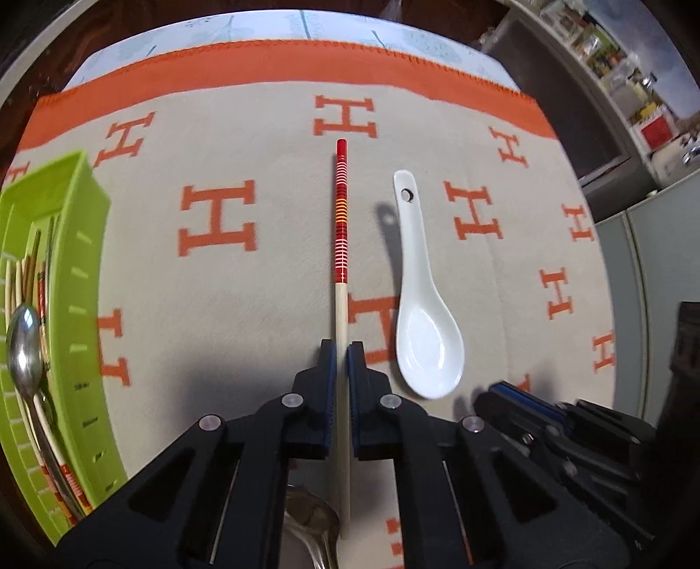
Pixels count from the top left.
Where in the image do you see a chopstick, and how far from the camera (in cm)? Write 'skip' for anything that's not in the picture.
(340, 228), 14.2cm

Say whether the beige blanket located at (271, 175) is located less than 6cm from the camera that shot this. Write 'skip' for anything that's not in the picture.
No

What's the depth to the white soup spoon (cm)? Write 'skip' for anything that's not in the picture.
14.1cm

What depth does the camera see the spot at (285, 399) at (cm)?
8.0cm

